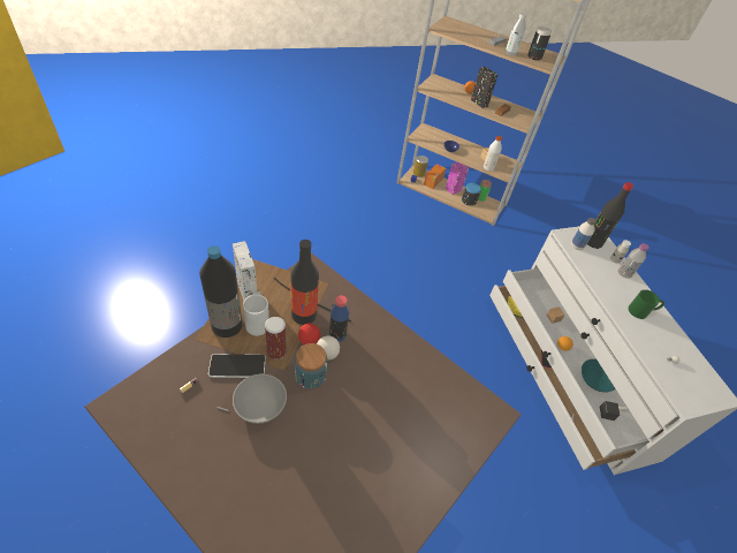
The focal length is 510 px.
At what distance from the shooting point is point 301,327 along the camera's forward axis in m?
1.424

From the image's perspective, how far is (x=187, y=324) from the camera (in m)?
2.196

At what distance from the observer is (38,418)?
186.1cm

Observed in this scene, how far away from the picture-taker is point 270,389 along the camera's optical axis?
4.369ft

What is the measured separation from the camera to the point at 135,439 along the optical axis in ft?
4.003

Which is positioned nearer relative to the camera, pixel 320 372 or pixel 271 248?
pixel 320 372

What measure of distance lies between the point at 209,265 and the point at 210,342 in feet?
0.914

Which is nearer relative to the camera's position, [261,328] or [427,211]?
[261,328]

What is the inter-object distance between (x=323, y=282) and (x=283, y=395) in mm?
420

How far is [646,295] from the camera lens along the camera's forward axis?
6.076 feet

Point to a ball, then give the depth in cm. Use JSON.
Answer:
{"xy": [329, 347], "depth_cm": 137.5}

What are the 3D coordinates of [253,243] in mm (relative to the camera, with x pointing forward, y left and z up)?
(2550, 576, 165)

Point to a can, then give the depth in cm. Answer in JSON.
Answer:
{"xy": [275, 338], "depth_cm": 132.2}

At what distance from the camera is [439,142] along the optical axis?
9.105 ft

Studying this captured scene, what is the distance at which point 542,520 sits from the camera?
181.5 centimetres

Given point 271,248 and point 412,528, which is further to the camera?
point 271,248

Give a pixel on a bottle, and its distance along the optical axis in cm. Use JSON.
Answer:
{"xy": [339, 319], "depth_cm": 138.4}

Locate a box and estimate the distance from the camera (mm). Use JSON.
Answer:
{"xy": [244, 270], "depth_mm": 1383}

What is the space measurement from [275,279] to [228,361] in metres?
0.317

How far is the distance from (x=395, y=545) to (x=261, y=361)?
1.870 feet

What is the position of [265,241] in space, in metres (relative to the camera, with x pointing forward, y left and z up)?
(2.568, 0.522, 0.178)
